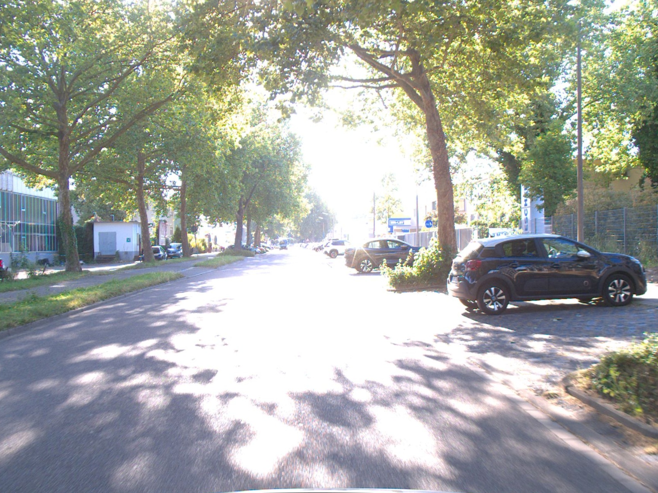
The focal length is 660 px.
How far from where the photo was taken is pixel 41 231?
207ft

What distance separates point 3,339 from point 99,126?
1099 inches

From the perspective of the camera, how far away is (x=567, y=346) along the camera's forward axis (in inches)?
354

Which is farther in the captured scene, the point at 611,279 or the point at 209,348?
the point at 611,279

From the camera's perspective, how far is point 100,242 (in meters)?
66.9

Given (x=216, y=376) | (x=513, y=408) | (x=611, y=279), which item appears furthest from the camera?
(x=611, y=279)

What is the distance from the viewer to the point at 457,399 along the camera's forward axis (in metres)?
6.32

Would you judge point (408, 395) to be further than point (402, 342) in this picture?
No

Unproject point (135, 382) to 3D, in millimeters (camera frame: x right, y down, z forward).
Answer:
(-2039, 1366, 6939)

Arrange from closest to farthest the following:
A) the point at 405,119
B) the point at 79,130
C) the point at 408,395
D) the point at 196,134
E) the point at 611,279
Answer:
the point at 408,395 < the point at 611,279 < the point at 405,119 < the point at 79,130 < the point at 196,134

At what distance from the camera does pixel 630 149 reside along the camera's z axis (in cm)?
4889

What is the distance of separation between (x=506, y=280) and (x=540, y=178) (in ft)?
80.0

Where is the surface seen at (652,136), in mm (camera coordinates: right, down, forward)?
(22535, -7320, 46698)

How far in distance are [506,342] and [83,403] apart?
19.6 feet

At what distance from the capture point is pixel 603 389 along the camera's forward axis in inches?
245

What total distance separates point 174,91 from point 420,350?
2114 cm

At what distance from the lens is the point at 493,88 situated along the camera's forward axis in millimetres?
16795

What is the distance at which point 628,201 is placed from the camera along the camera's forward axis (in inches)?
1155

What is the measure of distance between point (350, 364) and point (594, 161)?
51885 mm

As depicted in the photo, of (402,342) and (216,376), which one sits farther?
(402,342)

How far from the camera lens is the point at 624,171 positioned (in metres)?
51.7

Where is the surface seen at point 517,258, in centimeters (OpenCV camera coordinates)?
(375, 22, 1328)

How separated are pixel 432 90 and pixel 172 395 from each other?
16.0 meters
